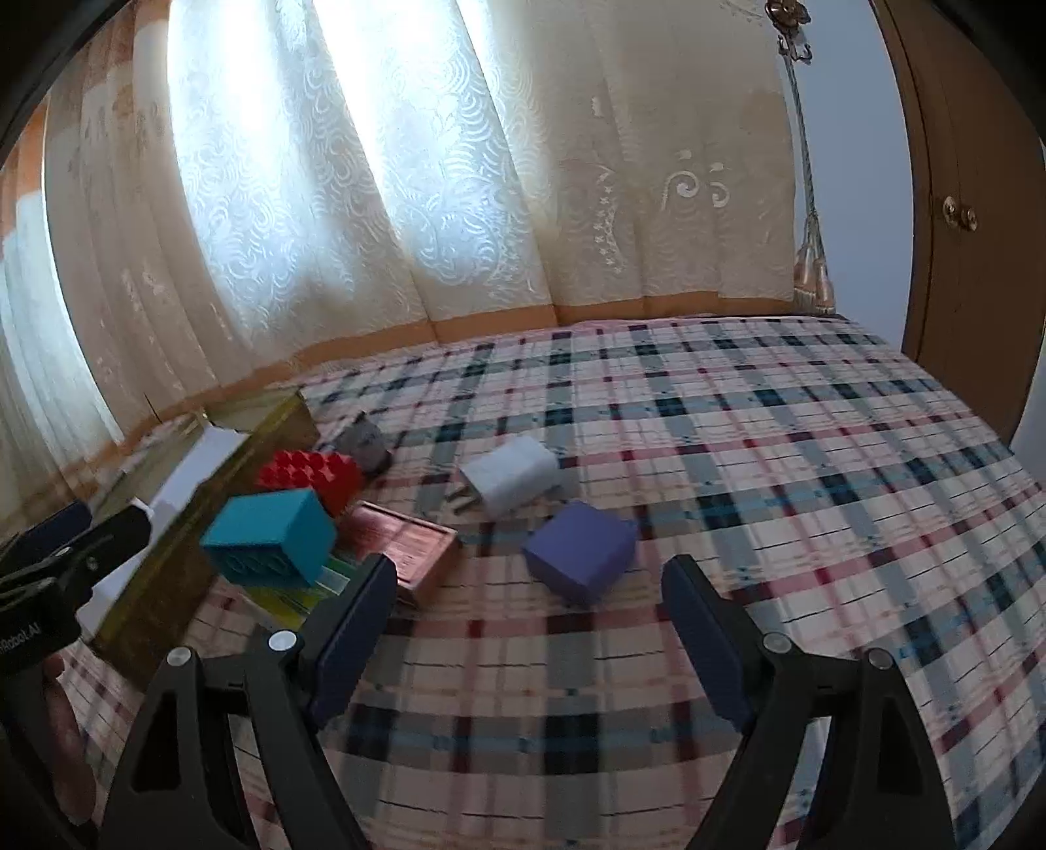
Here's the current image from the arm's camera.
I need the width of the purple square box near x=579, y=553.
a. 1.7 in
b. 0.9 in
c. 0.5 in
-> a.
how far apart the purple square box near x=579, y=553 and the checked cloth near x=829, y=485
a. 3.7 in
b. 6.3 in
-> b.
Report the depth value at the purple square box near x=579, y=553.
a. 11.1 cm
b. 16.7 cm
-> b.
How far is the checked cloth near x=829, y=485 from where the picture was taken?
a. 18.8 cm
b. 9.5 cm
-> a.
